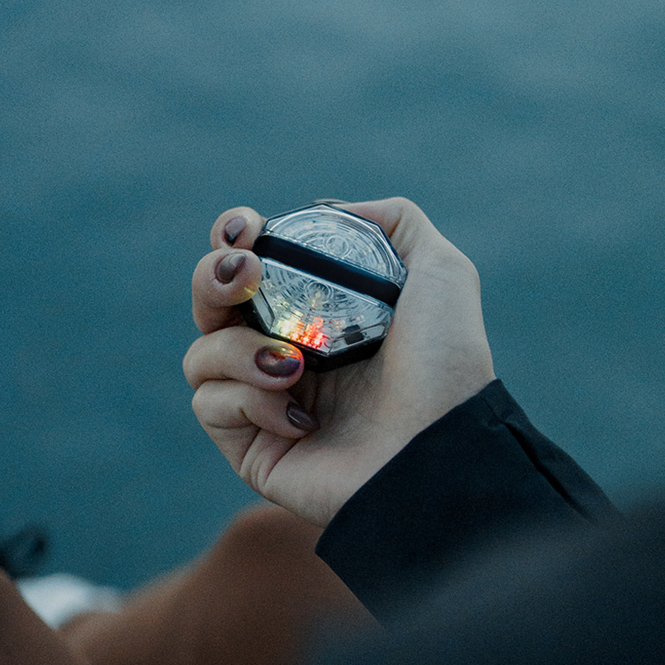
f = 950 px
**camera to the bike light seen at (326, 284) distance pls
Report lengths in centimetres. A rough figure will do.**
38 cm

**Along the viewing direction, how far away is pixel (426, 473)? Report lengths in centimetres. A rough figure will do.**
36 cm

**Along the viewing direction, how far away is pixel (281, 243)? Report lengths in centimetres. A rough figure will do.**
38 cm

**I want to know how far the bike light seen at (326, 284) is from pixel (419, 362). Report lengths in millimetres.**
49 mm

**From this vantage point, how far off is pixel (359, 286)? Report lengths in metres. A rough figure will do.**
0.38 m

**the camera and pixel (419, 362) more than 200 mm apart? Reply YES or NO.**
YES

